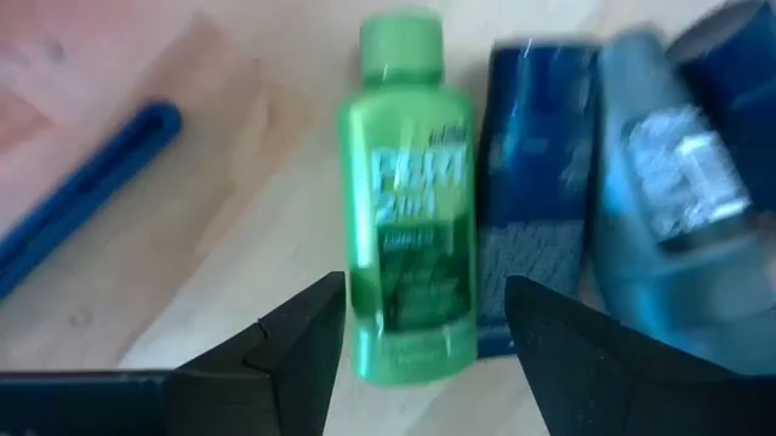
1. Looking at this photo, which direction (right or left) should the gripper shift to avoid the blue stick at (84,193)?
Right
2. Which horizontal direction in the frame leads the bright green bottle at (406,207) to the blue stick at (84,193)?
Left
